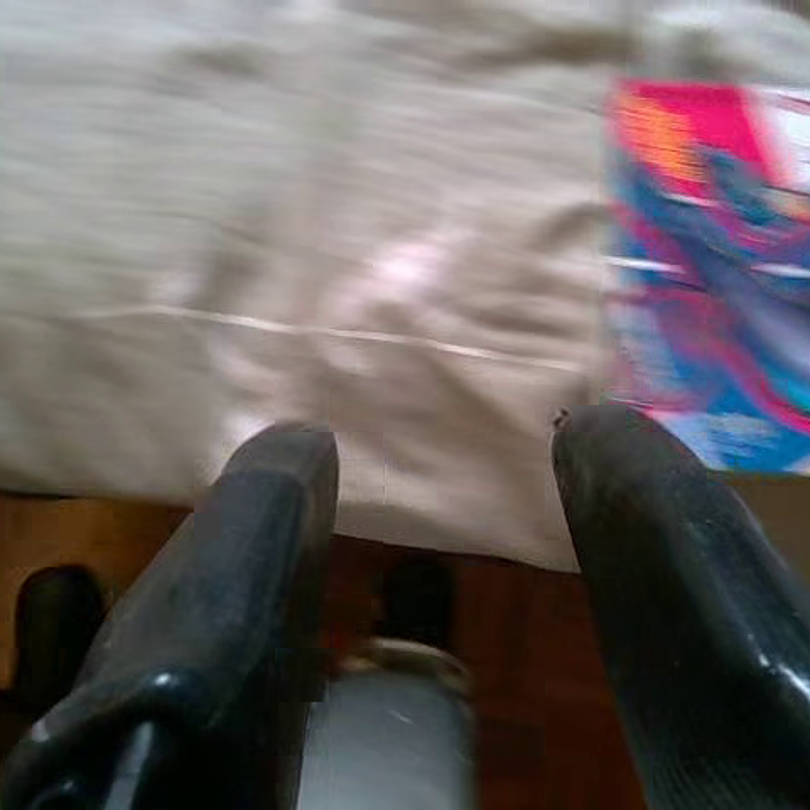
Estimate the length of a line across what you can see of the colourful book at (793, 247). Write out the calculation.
Physical size ≈ 13.8 cm
Edges: (793, 90), (793, 473)
Size in the image = 473 − 90 = 383 px
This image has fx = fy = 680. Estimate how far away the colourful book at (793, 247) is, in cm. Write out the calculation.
Distance = focal length × physical size / size in the image = 680 × 13.8 / 383 = 24.5 cm
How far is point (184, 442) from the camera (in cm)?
27.2
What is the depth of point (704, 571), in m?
0.061
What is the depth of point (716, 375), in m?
0.239
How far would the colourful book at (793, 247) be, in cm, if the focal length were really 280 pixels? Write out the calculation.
Distance = focal length × physical size / size in the image = 280 × 13.8 / 383 = 10.1 cm
